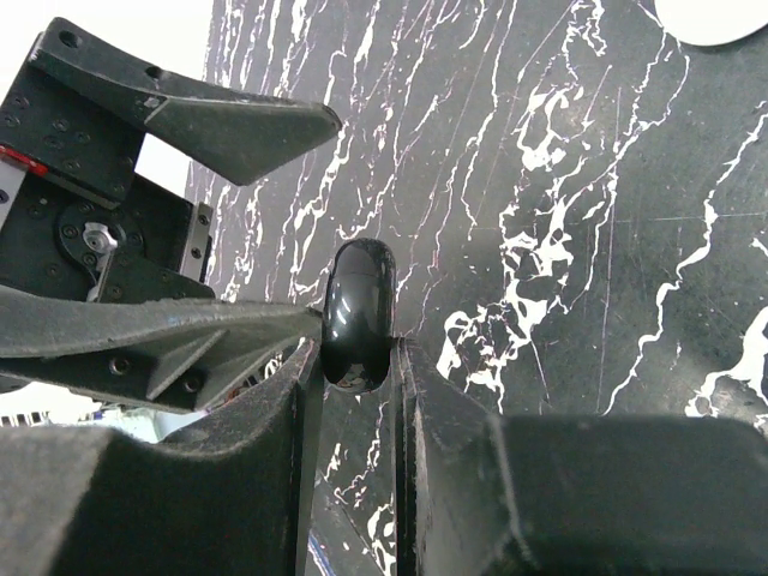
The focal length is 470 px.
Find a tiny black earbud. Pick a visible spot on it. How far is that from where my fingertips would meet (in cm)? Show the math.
Where the fingertips would meet: pixel (359, 345), depth ≈ 14.9 cm
Tiny black earbud: pixel (358, 315), depth ≈ 12.9 cm
Ahead = object depth - fingertip depth = 12.9 - 14.9 = -2.0 cm
Right of the fingertips ≈ 0.1 cm
Down from the fingertips ≈ -1.1 cm
Straight-line distance = √(ahead² + right² + down²) = √((-2.0)² + 0.1² + (-1.1)²) = 2.3 cm
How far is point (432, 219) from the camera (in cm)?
31.1
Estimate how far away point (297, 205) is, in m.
0.451
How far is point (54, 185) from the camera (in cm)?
19.5
